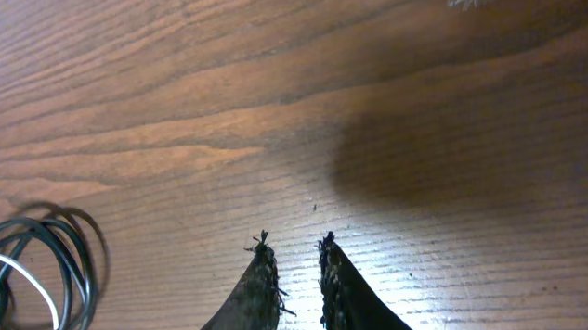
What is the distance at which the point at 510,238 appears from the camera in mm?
122

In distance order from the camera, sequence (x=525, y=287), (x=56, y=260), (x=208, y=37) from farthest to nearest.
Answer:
(x=56, y=260)
(x=208, y=37)
(x=525, y=287)

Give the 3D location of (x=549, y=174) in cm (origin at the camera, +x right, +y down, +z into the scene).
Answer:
(9.9, 0.4, 11.7)

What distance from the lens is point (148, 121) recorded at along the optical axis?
0.580ft

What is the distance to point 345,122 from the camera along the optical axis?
141 millimetres

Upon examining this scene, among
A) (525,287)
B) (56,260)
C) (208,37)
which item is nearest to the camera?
(525,287)

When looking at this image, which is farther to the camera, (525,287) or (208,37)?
(208,37)

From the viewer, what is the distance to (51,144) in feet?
0.668

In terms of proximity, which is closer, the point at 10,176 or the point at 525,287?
the point at 525,287

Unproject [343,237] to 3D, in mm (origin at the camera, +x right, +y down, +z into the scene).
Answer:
(23, 34, 143)

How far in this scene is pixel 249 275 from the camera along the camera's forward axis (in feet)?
0.256

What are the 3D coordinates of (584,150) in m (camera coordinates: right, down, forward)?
(0.109, -0.005, 0.113)

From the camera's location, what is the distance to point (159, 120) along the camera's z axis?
17.4 cm

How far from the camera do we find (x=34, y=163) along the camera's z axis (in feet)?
0.686

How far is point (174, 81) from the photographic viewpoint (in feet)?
0.559

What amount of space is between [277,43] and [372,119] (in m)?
0.061

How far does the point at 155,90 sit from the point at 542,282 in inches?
8.19

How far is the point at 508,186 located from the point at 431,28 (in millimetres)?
73

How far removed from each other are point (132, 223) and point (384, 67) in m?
0.168

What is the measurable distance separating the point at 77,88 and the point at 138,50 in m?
0.055

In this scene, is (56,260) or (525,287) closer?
(525,287)

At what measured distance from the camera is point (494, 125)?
0.401 feet

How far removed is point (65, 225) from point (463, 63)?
0.248 meters
